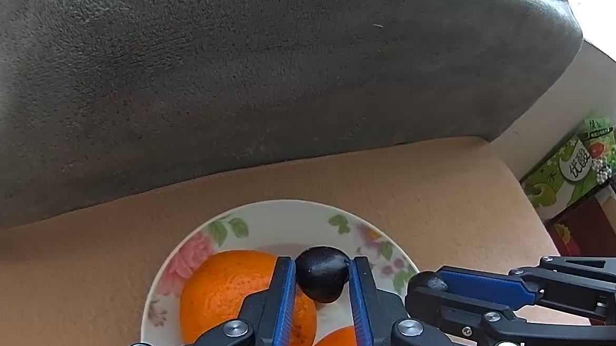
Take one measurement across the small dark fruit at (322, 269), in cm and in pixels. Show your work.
True span: about 2.3 cm
Opposite edges: (322, 246), (322, 303)
Span in pixels = 303 - 246 = 57 px
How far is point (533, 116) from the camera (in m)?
0.395
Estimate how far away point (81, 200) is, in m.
0.175
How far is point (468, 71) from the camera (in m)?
0.219
